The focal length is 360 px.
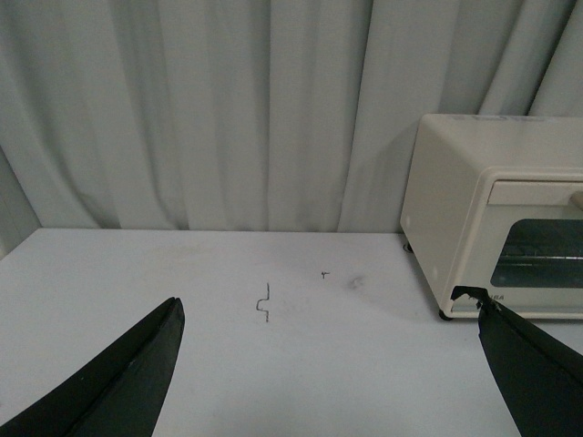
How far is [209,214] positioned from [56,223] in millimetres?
264

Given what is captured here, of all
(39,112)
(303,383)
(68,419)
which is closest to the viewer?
(68,419)

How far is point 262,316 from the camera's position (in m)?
0.44

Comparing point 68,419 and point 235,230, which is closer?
point 68,419

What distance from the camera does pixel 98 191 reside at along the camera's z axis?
56.4 cm

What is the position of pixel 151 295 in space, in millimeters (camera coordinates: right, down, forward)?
(-183, 94, 476)

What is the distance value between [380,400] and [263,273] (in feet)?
0.75

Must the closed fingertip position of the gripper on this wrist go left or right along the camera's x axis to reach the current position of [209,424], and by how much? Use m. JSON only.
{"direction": "left", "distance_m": 0.083}

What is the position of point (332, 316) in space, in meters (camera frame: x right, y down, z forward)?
(0.051, 0.113, 0.444)

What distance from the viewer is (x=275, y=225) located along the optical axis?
58.9 cm

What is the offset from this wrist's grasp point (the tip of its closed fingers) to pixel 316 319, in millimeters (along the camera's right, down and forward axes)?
(22, 94, 339)

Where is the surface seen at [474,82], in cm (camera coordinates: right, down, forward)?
(24.3, -18.8, 48.0)

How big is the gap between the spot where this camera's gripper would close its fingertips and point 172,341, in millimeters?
41

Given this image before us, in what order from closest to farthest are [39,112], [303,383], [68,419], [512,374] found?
[68,419]
[512,374]
[303,383]
[39,112]

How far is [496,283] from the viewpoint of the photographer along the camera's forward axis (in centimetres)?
40.4

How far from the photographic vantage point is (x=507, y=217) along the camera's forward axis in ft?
1.12

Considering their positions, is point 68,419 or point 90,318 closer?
point 68,419

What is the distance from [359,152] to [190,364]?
13.55 inches

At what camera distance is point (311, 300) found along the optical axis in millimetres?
467

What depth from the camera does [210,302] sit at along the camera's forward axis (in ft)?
1.52

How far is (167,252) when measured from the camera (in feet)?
1.82

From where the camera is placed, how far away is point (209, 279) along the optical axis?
1.652 feet

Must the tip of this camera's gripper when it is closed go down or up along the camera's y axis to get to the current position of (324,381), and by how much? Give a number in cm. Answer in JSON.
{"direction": "down", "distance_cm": 13.8}

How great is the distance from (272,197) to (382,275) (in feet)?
0.65

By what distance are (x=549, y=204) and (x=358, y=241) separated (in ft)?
0.93

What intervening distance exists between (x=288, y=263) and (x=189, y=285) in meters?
0.14

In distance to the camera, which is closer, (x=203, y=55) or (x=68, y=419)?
(x=68, y=419)
